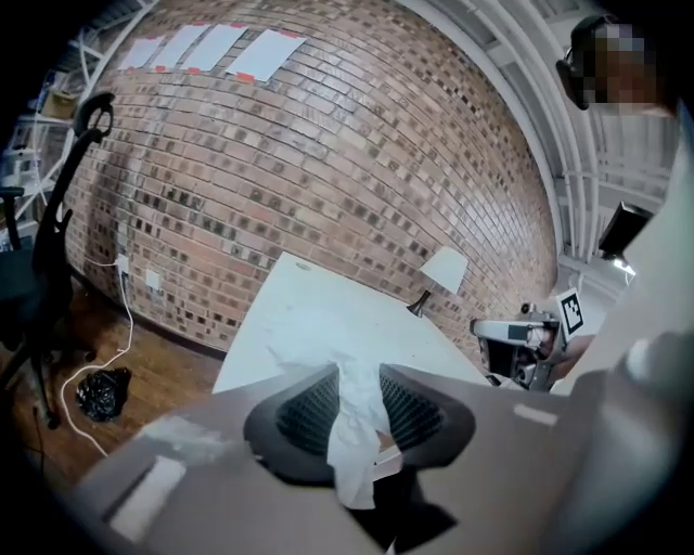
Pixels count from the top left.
How far is the point at [200, 330] from me, looking through this camera?
[1] 34.9 cm
[2] 67.3 cm

[2]

Can you estimate how far the point at [459, 344] is from the brick wall at [324, 142]?
[1] 79.7 cm
[2] 174.7 cm

[2]

Give me the depth of the crumpled white tissue at [352, 434].
[1] 63.9 cm
[2] 16.7 cm
[3] 32.7 cm

[2]

Which lies at the greater depth: the brick wall at [324, 142] or the point at [294, 401]?
[1] the point at [294, 401]
[2] the brick wall at [324, 142]

[2]

What is the Euclidean distance between the crumpled white tissue at [352, 434] and the point at [200, 330]?
[1] 135.3 cm
[2] 67.0 cm
[3] 192.2 cm
[4] 95.2 cm

[4]

Depth estimate for the point at [459, 344], please.
[1] 86.6 cm
[2] 130.0 cm

[2]

In this picture, how far from the camera is the point at [360, 308]?
[1] 14.0 cm
[2] 27.1 cm
[3] 52.3 cm

[3]

Say how much deeper the point at [501, 274] sits than the point at [323, 272].
[1] 91.4 cm
[2] 194.5 cm
[3] 42.9 cm
[4] 413.9 cm

[3]

